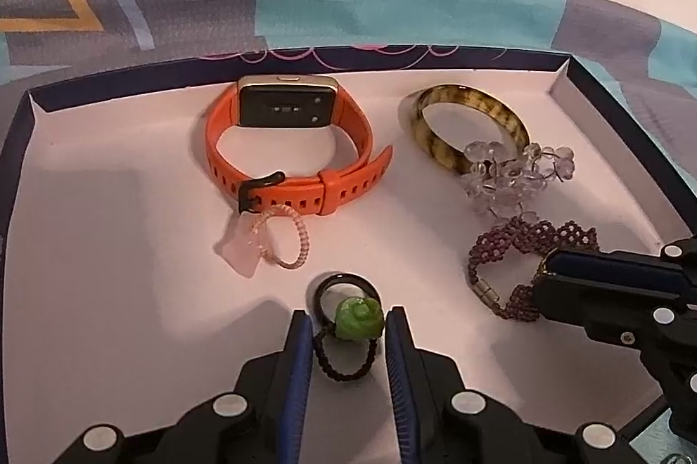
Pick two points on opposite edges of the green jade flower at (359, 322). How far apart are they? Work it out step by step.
Real size ≈ 1.3 cm
Endpoints: (359, 297), (359, 340)
Apparent size = 340 - 297 = 43 px
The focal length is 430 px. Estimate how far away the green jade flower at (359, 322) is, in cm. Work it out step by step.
Depth = focal length * real size / apparent size = 430 * 1.3 / 43 = 13.0 cm
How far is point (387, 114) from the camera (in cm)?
20.2
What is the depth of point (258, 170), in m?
0.169
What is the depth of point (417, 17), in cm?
27.9
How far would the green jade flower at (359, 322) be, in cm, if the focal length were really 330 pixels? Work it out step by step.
Depth = focal length * real size / apparent size = 330 * 1.3 / 43 = 10.0 cm
